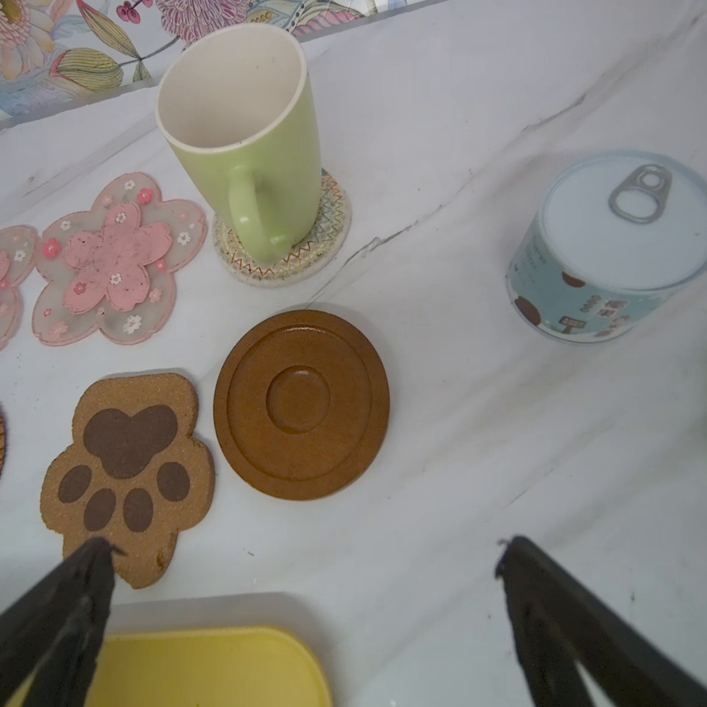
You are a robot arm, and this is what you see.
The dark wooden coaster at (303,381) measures eleven centimetres across.
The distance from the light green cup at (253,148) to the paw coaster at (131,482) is twenty centimetres.
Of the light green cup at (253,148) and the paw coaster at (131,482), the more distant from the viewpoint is the paw coaster.
